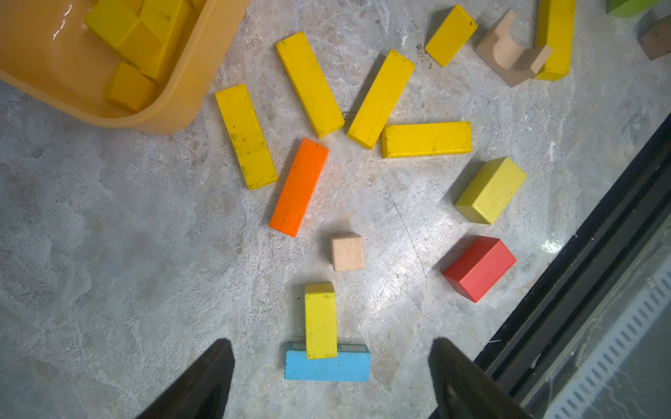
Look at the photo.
<question>Distance from camera to the spot at <496, 201>: does it exceed 7.1 in?</question>
<answer>Yes</answer>
<question>What's the length of the vector from the spot at <383, 330> to the spot at <113, 248>?</question>
<answer>Roughly 11 in</answer>
<question>Say how far the spot at <261, 325> is from the spot at <381, 289>.</question>
<answer>Roughly 5 in</answer>
<question>Report the depth value at the spot at <381, 289>.</question>
<answer>Roughly 10 in</answer>
<question>Please verify whether the lens is less than 4 in from the spot at <383, 330>.</question>
<answer>No</answer>
